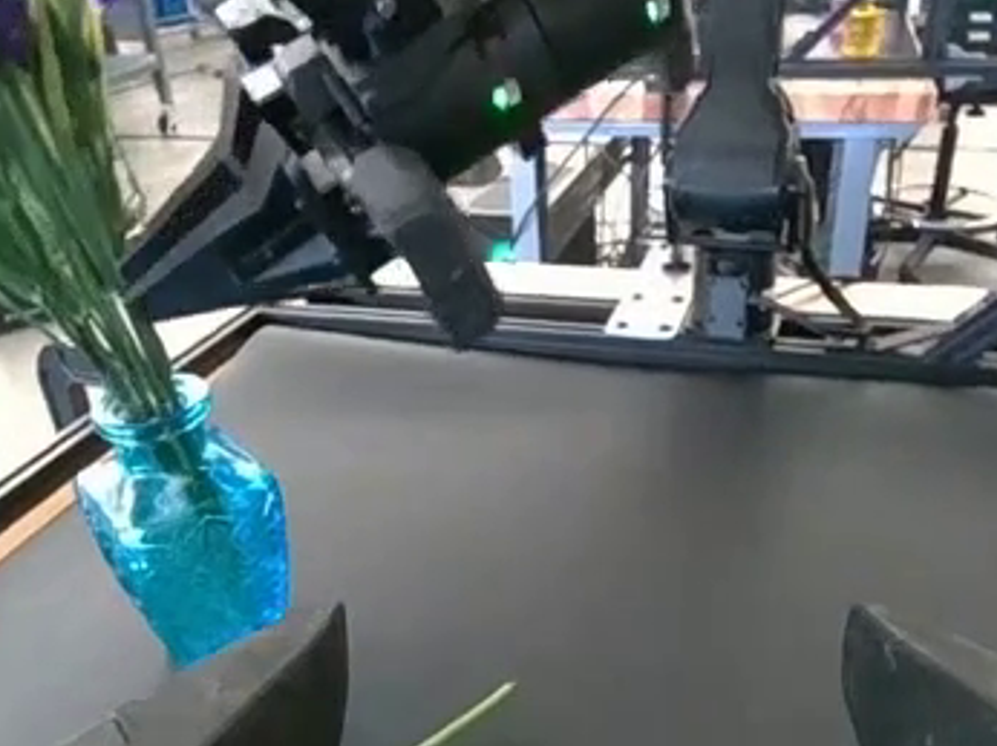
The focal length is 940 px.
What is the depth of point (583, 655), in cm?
42.7
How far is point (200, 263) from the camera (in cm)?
30.7
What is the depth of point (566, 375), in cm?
67.4
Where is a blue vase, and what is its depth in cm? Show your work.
Pixel: (180, 496)
Endpoints: (104, 555), (269, 473)
Span in the image = sqrt((269 - 104)^2 + (555 - 473)^2) = 184 px
Actual span: about 7.5 cm
Distance = focal length * actual span / span in the image = 940 * 7.5 / 184 = 38.3 cm
